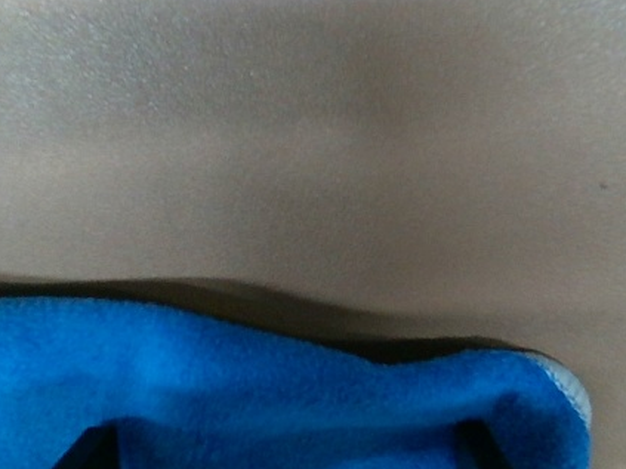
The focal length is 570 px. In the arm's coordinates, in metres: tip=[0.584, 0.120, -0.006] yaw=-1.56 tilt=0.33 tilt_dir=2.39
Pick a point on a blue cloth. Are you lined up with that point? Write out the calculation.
Blue cloth: at (283, 456)
Spot straight below the gripper: (289, 431)
Offset right in the image ~ 0.004 m
Offset up in the image ~ 0.011 m (measured in the arm's xy plane; from this camera angle, the point appears below the landing spot)
Image right, in the arm's axes = (cos(yaw), sin(yaw)) = (cos(-1.56), sin(-1.56)) = (0.011, -1.000)
Image up, in the arm's axes = (-sin(yaw), cos(yaw)) = (1.000, 0.011)
Move = offset right * image right + offset up * image up = 0.004 * (0.011, -1.000) + 0.011 * (1.000, 0.011) = (0.011, -0.004) m
Target = tip + move = (0.584, 0.120) + (0.011, -0.004) = (0.595, 0.116) m
Distance to move = sqrt(0.011**2 + (-0.004)**2) = 0.012 m
Lined up (within 0.02 m)? 0.012 < 0.02, so yes
